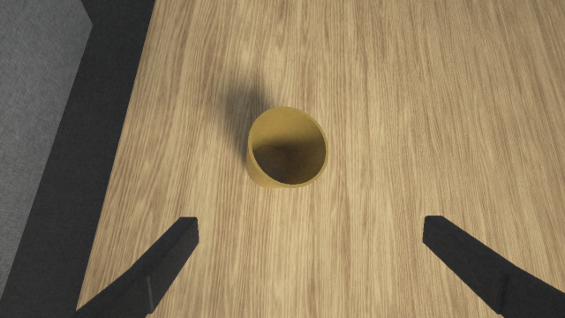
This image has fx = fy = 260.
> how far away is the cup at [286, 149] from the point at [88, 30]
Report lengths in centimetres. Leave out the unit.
98
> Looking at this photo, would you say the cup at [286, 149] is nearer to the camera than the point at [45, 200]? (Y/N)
Y
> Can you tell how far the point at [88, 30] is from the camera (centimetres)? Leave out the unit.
88
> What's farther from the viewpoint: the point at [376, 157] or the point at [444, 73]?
point at [444, 73]
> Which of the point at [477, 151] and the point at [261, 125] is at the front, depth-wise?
point at [261, 125]
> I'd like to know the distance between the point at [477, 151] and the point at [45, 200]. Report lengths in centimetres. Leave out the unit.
104
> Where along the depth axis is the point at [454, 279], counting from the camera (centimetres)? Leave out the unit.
34
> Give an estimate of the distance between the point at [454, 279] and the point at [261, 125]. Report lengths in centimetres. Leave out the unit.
33
